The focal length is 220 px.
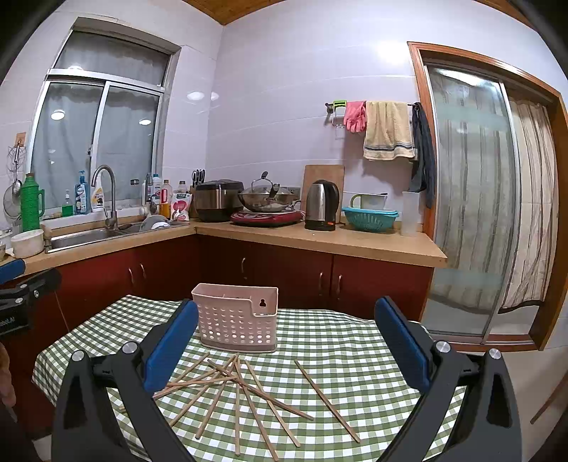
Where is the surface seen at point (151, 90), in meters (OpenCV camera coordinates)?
(-1.078, -1.196, 1.189)

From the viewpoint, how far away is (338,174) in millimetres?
1233

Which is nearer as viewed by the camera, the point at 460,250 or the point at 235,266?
the point at 235,266

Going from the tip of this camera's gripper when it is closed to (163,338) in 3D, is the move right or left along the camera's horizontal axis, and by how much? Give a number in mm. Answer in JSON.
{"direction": "left", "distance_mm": 54}

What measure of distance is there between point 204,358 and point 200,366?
0.096ft

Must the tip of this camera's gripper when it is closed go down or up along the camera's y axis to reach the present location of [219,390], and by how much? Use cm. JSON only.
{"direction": "down", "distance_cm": 24.6}

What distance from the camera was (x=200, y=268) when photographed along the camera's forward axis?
3.705 ft

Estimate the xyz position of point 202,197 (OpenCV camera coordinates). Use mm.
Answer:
(-476, -245, 1169)

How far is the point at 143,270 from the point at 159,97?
57.24 inches

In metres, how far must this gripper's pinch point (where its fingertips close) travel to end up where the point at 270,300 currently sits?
0.371

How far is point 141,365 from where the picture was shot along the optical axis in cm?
6.0

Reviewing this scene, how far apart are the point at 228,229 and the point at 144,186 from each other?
2.627 feet

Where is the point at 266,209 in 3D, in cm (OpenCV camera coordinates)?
(-9.9, -15.8, 110.5)

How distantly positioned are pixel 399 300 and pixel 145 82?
6.986 feet

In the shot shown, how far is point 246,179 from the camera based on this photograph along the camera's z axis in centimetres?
157.1

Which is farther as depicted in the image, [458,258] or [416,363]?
[458,258]

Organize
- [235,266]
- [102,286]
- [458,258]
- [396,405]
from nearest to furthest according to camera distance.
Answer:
1. [396,405]
2. [102,286]
3. [235,266]
4. [458,258]

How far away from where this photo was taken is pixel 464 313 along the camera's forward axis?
1.163 m

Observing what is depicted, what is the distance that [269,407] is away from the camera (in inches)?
11.86

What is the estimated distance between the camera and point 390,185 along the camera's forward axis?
1.126 meters

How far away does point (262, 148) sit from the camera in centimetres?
146.9

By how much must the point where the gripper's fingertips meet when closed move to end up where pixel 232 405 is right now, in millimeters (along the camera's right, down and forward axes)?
(-95, 256, 167)

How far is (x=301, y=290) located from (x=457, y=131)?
4.913 feet

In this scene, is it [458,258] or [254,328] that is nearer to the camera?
[254,328]

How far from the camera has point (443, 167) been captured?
44.60 inches

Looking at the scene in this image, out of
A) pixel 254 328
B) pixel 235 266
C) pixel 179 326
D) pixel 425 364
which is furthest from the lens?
pixel 235 266

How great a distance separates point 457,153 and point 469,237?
1.904 feet
